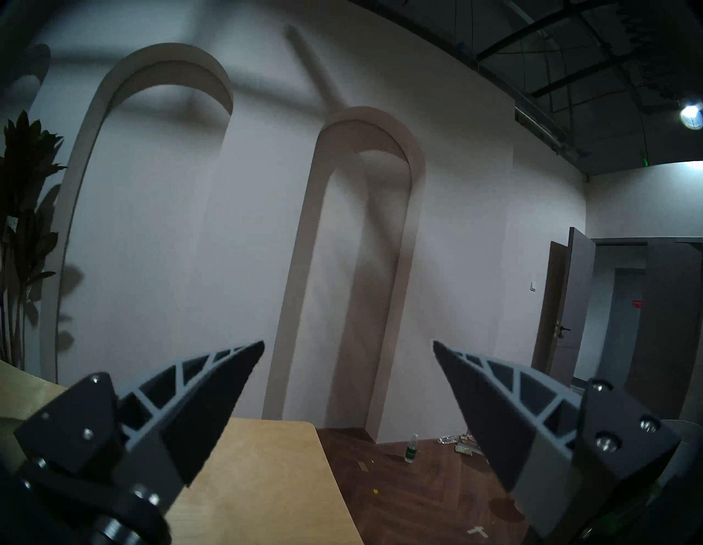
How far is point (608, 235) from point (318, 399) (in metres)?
3.67

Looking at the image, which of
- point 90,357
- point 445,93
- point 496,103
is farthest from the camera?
point 496,103

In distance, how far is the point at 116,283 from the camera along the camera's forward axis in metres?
1.32

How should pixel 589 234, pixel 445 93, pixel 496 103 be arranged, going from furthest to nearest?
pixel 589 234 > pixel 496 103 > pixel 445 93

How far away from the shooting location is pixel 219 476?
1.092ft

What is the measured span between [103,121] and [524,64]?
14.710 ft

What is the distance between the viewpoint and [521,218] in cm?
245.2

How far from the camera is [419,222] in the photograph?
5.894ft

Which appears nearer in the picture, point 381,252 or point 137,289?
point 137,289

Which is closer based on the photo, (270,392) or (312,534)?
(312,534)

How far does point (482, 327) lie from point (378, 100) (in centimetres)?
182.7

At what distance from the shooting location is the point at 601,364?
3.65 m

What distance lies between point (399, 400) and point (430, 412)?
319 millimetres

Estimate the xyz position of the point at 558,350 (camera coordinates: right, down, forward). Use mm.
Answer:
(2174, 816, 2473)

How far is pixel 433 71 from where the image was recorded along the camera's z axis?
1.82m

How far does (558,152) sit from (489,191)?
5.368ft

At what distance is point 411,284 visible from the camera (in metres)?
1.78

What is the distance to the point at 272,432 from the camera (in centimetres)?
47.6

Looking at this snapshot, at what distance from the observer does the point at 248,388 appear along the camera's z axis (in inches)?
56.38

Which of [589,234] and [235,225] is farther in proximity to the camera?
[589,234]

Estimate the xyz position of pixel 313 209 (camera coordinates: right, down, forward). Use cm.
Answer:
(-22.3, -40.5, 172.4)

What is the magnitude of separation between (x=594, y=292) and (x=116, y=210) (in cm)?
622.6

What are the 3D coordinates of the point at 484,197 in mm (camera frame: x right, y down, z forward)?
(1068, -578, 2010)
